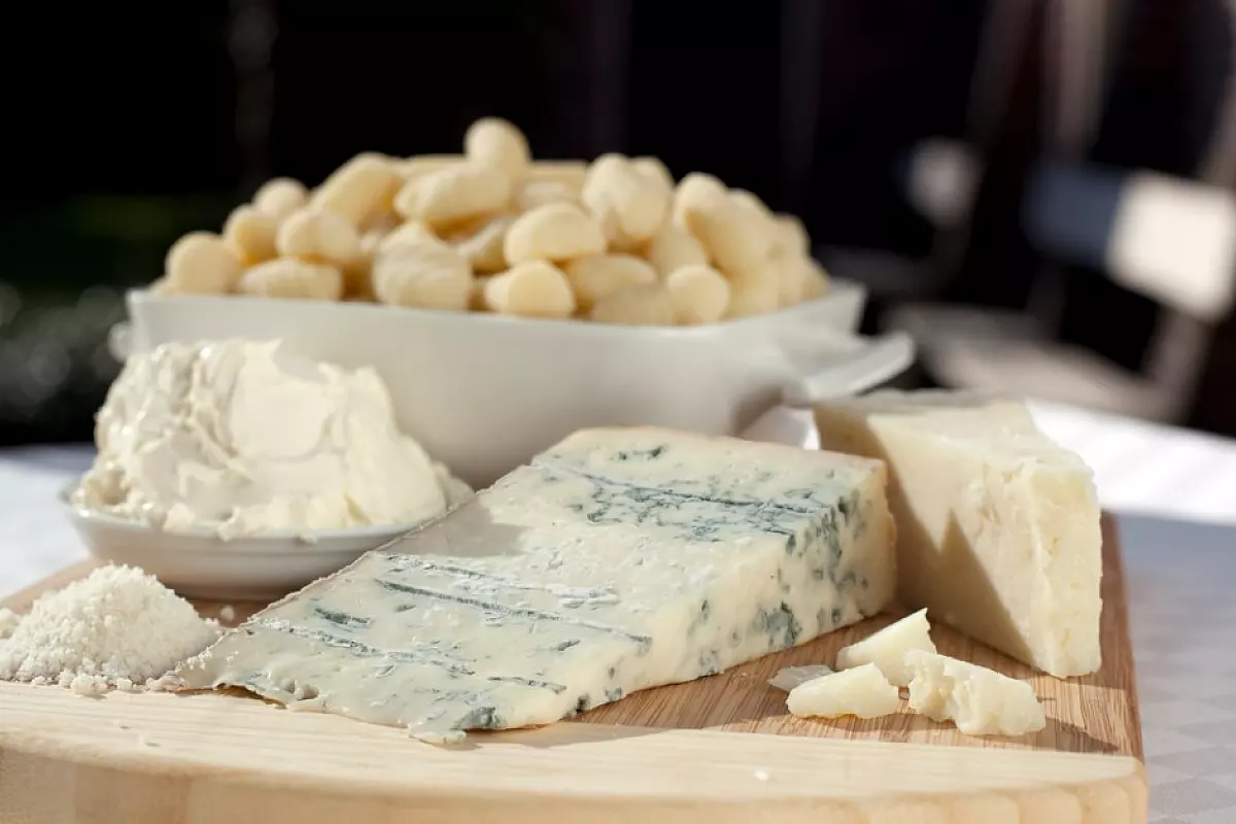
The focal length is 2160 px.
How far into the scene is the pile of gnocchi at 508,241, counting from the camera?
0.641 metres
Compute the norm of the vector from the small cheese crumb at 971,697 to the soft white cheese mound at 254,444.
0.207 metres
Find the depth of the blue cheese wedge at 577,587.
0.534 metres
From the camera's point of view, is the spot at pixel 628,512 more than 1 metre away? Yes or no?
no
